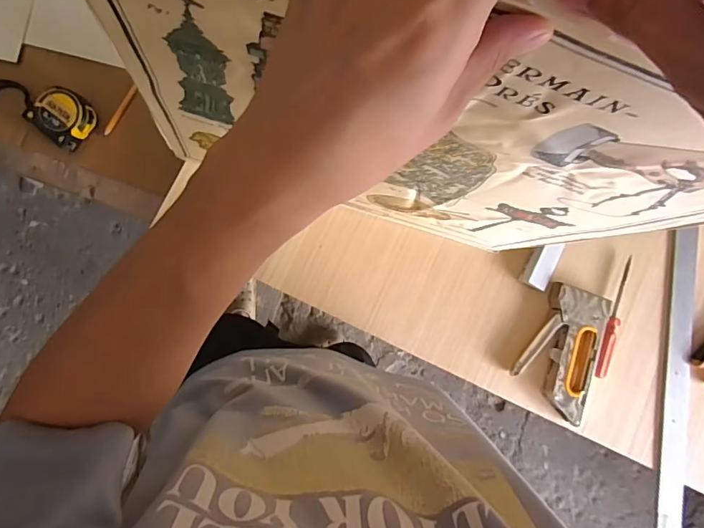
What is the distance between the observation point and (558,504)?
1584 millimetres

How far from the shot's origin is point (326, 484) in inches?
13.13

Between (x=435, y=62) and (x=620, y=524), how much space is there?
1.896 m

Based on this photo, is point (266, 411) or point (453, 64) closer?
point (453, 64)

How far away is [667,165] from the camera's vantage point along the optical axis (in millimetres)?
291

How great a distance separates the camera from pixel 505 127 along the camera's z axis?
0.292 meters

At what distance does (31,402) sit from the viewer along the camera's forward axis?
10.50 inches

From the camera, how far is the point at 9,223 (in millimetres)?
1261

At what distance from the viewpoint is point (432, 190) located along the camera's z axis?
1.490 ft

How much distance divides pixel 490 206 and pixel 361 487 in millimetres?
272

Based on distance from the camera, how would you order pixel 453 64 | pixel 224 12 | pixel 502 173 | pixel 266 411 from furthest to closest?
pixel 266 411, pixel 502 173, pixel 224 12, pixel 453 64

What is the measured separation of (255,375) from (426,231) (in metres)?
0.294

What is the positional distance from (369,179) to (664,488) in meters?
0.781

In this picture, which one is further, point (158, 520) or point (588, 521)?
point (588, 521)

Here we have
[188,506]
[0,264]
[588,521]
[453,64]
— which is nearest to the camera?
[453,64]

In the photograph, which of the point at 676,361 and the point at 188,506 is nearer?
the point at 188,506

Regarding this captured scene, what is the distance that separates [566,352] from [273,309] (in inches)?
35.23

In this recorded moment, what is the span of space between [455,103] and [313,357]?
1.348 ft

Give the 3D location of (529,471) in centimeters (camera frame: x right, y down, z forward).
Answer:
(54.8, 63.6, 156.3)

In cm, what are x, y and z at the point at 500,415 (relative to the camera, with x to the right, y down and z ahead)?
(45.9, 46.4, 154.2)

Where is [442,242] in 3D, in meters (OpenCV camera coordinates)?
(0.122, -0.032, 0.651)

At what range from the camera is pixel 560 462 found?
5.181ft

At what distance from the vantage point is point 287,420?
40.5 cm
